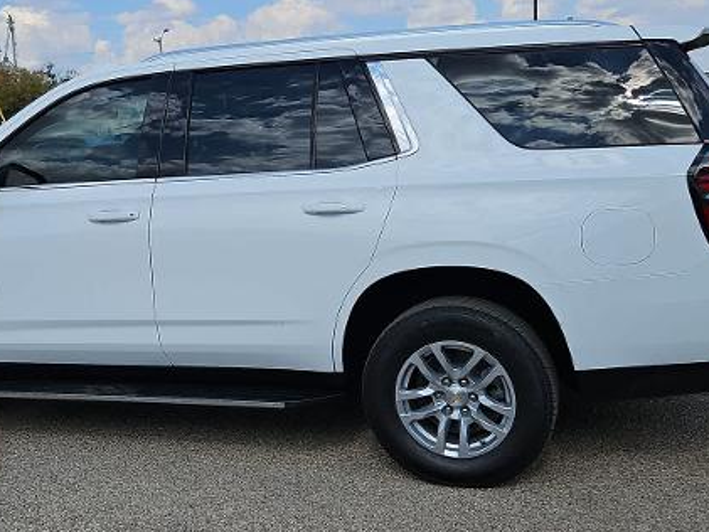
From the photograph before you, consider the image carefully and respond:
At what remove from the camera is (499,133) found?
3804 mm

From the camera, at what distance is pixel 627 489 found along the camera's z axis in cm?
387

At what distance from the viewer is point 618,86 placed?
3.77 m

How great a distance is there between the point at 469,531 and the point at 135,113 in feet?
7.83

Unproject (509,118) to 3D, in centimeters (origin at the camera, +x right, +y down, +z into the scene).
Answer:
(64, -61, 382)

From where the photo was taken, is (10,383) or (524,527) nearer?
(524,527)

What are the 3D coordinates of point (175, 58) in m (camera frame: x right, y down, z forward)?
(-0.85, -1.00, 4.30)

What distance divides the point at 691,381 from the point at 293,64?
2.14m

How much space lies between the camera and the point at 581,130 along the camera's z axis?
3.76m

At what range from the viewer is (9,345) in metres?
4.34

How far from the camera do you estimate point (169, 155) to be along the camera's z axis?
13.6 feet

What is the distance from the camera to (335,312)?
12.9 feet

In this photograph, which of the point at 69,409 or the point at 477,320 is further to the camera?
the point at 69,409

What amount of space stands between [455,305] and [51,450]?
2.15 meters

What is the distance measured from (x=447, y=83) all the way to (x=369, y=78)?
34cm

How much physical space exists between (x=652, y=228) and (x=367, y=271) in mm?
1138

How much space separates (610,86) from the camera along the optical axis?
3775 millimetres

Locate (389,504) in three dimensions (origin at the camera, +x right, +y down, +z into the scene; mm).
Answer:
(142, 971, 3767)

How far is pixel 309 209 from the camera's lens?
12.7 feet

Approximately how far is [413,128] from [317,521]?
1.66 meters
